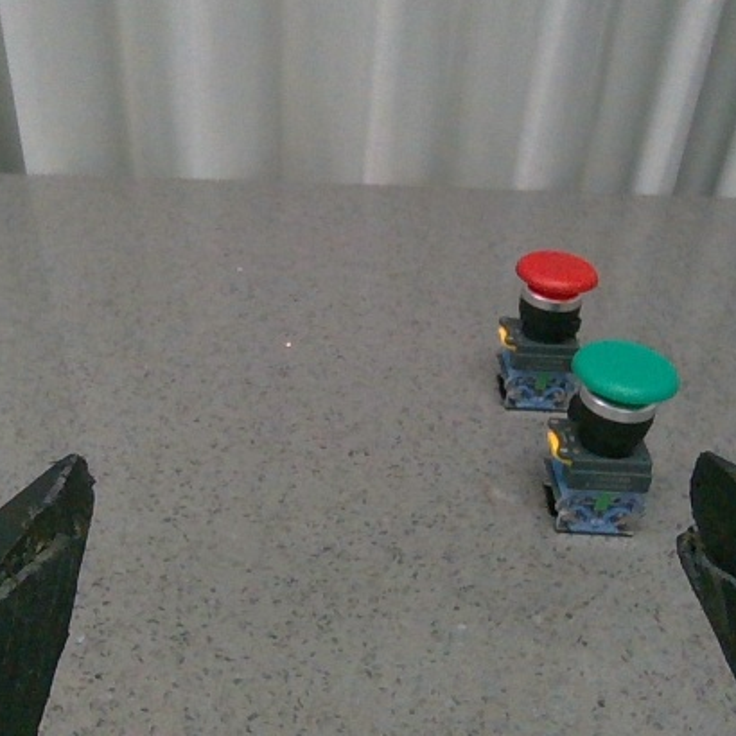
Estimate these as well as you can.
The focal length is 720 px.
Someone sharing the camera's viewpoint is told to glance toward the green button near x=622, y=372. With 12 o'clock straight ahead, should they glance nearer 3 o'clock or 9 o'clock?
3 o'clock
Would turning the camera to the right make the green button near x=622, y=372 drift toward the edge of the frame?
no
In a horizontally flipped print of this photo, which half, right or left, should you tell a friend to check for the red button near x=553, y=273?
left
